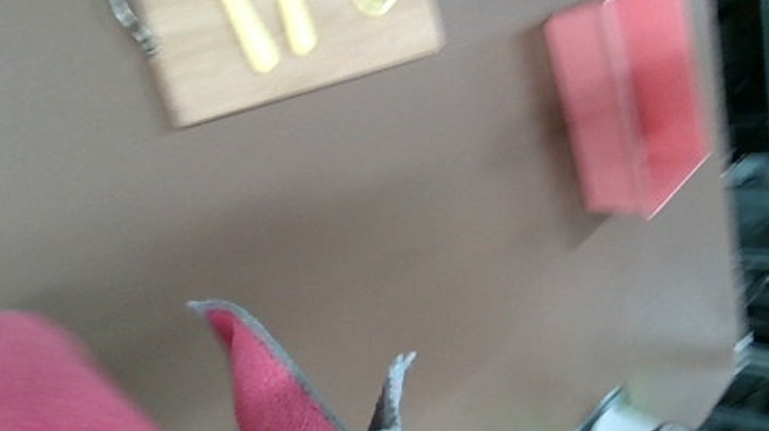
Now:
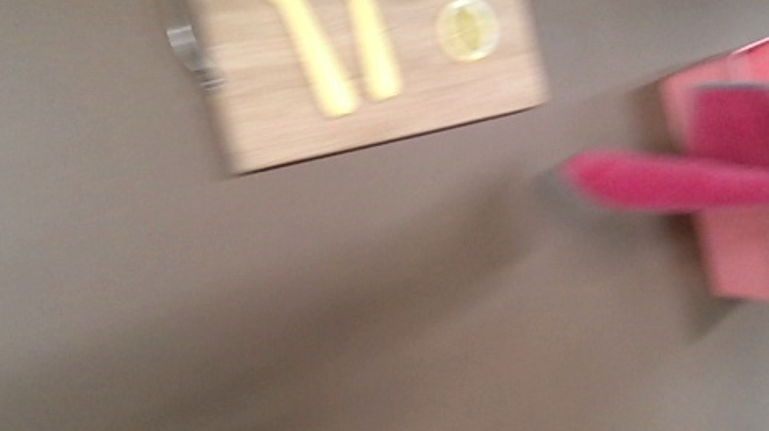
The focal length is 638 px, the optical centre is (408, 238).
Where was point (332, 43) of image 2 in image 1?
[255, 3]
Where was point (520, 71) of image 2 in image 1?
[420, 21]
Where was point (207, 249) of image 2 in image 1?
[157, 197]
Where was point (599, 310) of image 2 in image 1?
[493, 228]
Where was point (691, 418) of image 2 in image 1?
[569, 313]
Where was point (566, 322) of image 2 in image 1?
[466, 240]
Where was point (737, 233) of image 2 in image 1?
[607, 156]
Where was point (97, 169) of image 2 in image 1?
[53, 131]
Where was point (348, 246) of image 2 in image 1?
[279, 186]
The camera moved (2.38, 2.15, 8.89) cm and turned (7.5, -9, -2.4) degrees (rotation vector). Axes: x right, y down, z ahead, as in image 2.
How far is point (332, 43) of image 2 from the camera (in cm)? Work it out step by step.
In image 1: (255, 3)
Lens distortion: small
Without the rotation = (255, 3) rotated by (-7.5, 9, 2.4) degrees = (369, 95)
Parallax in y = 95 - 43 = 52 px
Pixels from centre = 95 - 238 = -143 px
Depth = (focal length * move down - pixels from centre * move ahead) / parallax = (638 * 2.15 - (-143) * 8.89) / 52 = (1371.7 - (-1271.27)) / 52 = 2642.97 / 52 = 50.8 cm
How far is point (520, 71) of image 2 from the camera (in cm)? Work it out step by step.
In image 1: (420, 21)
Lens distortion: small
Without the rotation = (420, 21) rotated by (-7.5, 9, 2.4) degrees = (527, 111)
Parallax in y = 111 - 71 = 40 px
Pixels from centre = 111 - 238 = -127 px
Depth = (focal length * move down - pixels from centre * move ahead) / parallax = (638 * 2.15 - (-127) * 8.89) / 40 = (1371.7 - (-1129.03)) / 40 = 2500.73 / 40 = 62.5 cm
